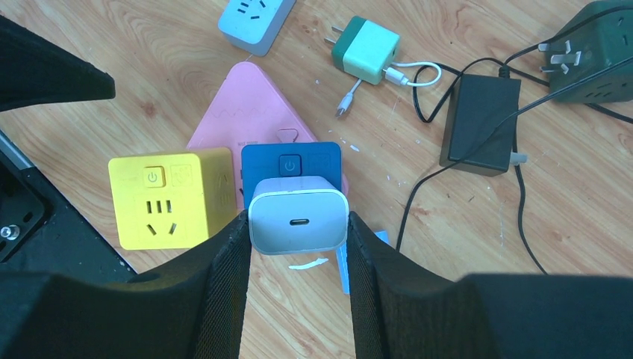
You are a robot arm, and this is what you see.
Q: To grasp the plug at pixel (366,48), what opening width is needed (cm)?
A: 4.8 cm
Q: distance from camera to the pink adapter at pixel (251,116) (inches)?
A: 9.8 in
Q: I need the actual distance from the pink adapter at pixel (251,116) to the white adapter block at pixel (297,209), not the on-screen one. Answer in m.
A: 0.134 m
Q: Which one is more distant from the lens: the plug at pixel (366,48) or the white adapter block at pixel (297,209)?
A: the plug
